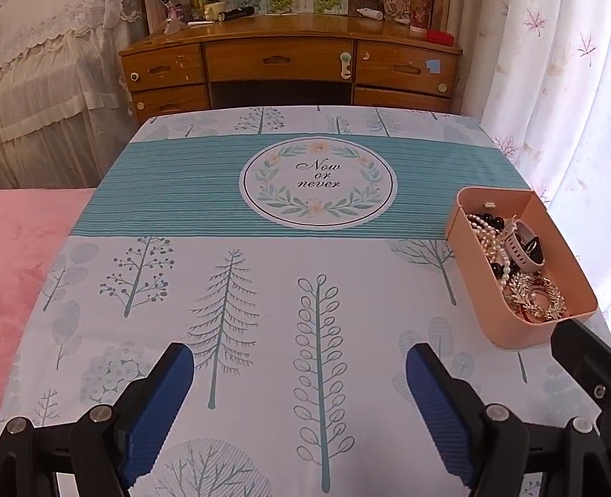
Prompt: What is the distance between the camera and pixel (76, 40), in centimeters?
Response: 82.8 centimeters.

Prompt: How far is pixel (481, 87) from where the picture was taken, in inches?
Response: 28.4 inches.

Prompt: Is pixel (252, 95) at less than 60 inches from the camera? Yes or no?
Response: Yes.

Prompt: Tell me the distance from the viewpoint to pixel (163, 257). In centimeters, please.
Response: 32.7 centimeters.

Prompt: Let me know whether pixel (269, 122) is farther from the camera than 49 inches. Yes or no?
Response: No.

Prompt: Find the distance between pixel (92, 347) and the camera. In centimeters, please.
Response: 25.2 centimeters.

